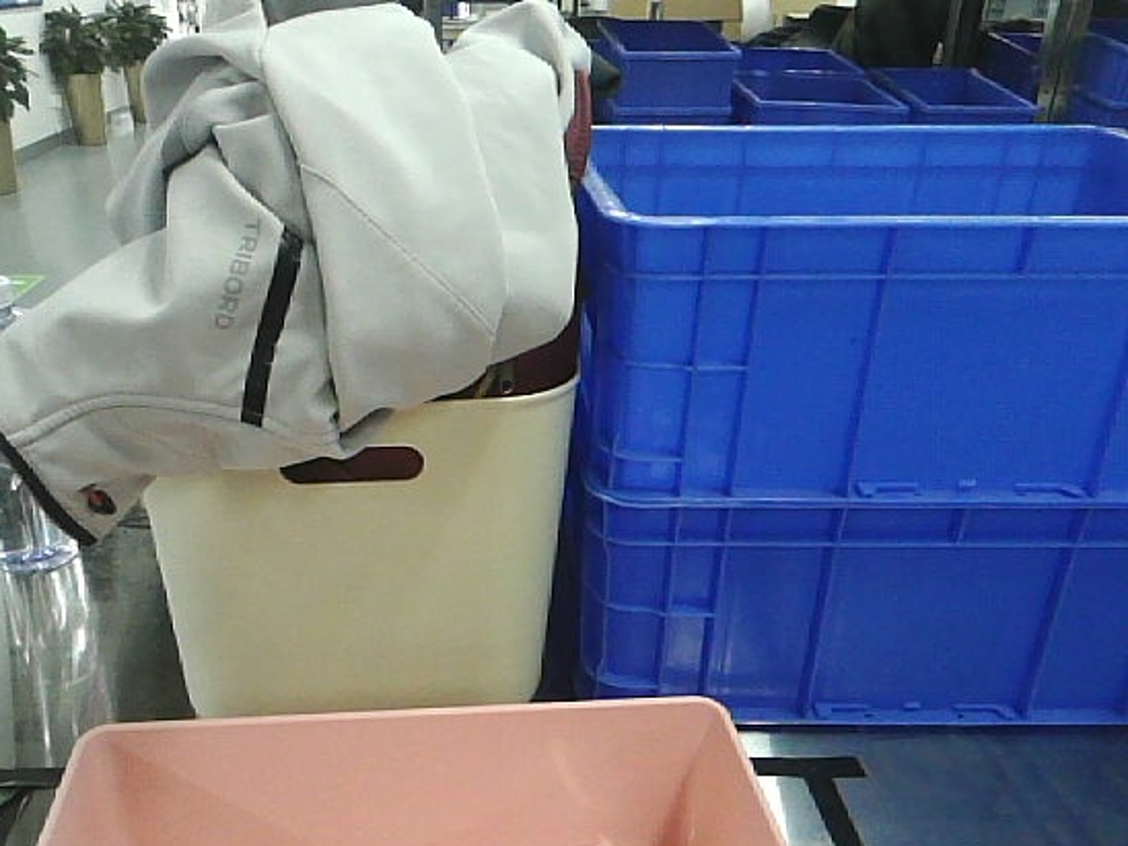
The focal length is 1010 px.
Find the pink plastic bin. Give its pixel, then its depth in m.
(655, 820), 0.545 m
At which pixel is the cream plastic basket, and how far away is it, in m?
(441, 585), 0.586 m
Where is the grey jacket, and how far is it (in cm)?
(330, 221), 41.1 cm
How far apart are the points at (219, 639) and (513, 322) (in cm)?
26.7
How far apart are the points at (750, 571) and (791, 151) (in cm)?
37.3
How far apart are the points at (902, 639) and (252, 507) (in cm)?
40.4
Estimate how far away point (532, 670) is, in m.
0.635
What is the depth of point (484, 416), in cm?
53.9
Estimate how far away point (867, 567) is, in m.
0.608
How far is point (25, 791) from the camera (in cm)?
60.0
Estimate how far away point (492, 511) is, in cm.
56.5
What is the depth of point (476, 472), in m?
0.554
